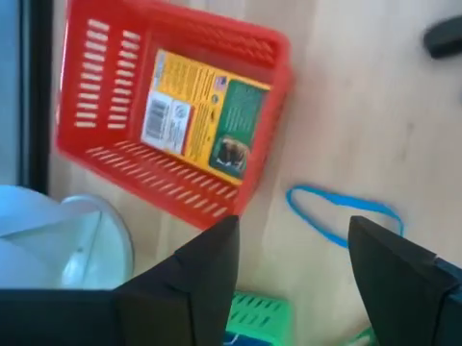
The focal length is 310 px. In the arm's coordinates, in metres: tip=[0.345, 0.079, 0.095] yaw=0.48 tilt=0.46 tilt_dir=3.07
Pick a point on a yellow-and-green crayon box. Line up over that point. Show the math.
Yellow-and-green crayon box: at (202, 113)
Going straight down, the gripper lands at: (342, 188)
Gap right in the picture ≈ -0.094 m
Gap up in the picture ≈ 0.050 m
Picture right, in the arm's axes = (cos(yaw), sin(yaw)) = (cos(0.48), sin(0.48)) = (0.887, 0.462)
Picture up, in the arm's axes = (-sin(yaw), cos(yaw)) = (-0.462, 0.887)
Move = gap right × picture right + gap up × picture up = -0.094 × (0.887, 0.462) + 0.050 × (-0.462, 0.887) = (-0.106, 0.001) m
Target = tip + move = (0.345, 0.079) + (-0.106, 0.001) = (0.239, 0.080) m
Length of the move = √((-0.106)² + 0.001²) = 0.106 m
Lined up before the move (within 0.02 m)? 0.106 ≥ 0.02, so no
